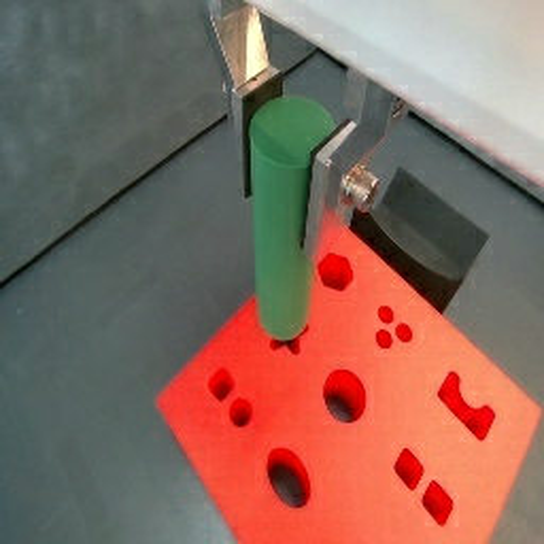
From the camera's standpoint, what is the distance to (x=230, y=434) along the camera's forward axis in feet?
0.86

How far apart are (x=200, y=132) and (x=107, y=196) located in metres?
0.15

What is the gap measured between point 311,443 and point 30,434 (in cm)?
26.2

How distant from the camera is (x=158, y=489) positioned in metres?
0.29

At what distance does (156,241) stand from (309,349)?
0.732 feet

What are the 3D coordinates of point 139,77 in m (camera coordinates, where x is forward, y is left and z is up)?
(0.439, 0.168, 0.196)

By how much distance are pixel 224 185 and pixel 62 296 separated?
219mm

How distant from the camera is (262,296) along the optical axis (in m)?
0.18

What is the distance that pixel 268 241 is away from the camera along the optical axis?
145mm

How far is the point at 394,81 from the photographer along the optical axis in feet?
0.23

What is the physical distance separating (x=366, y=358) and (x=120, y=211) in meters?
0.33

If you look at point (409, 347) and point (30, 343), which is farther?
point (30, 343)

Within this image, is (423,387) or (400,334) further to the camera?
(400,334)

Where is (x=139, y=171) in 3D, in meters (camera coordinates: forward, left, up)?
(0.447, 0.170, 0.104)

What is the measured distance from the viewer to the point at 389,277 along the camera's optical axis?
0.33 meters

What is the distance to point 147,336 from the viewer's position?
1.165 ft

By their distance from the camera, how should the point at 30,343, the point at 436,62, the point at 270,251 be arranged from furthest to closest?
the point at 30,343 → the point at 270,251 → the point at 436,62

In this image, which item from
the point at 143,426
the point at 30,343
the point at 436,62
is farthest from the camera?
the point at 30,343

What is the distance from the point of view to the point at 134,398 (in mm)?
326

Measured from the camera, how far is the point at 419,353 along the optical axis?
0.29 m

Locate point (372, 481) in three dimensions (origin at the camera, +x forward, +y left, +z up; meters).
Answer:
(0.248, -0.081, -0.117)

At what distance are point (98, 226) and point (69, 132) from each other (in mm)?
90
